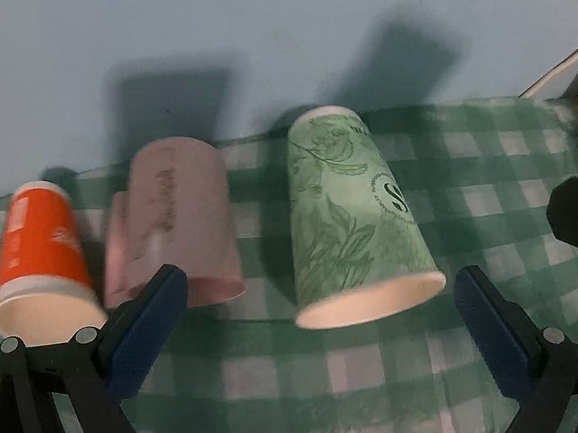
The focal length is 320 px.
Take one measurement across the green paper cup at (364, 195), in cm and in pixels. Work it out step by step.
Physical span ~ 13.0 cm
Opposite edges: (360, 119), (372, 320)
Span in the image = sqrt((372 - 360)**2 + (320 - 119)**2) = 201 px
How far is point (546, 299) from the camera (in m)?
0.204
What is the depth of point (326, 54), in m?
0.222
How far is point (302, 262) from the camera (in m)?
0.155
